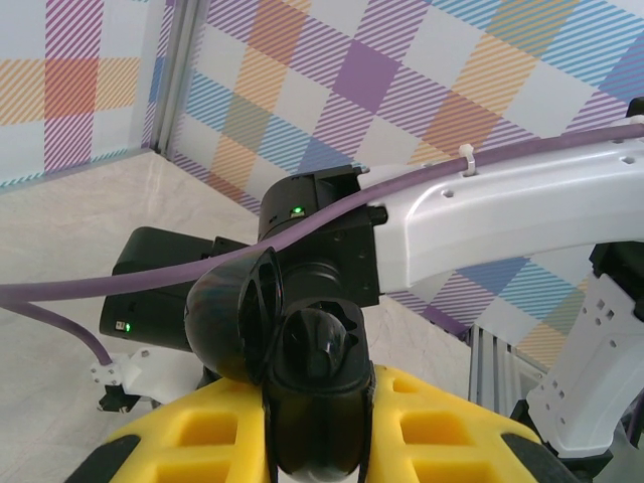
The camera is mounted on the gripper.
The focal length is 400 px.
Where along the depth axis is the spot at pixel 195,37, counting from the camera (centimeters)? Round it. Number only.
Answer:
72
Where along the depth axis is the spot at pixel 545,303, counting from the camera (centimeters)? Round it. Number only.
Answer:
69
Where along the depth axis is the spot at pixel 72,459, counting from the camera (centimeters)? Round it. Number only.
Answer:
33
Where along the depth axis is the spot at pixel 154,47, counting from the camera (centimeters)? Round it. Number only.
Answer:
70
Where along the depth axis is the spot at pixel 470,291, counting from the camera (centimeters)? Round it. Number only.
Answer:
73
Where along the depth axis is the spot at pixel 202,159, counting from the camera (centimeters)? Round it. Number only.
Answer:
84
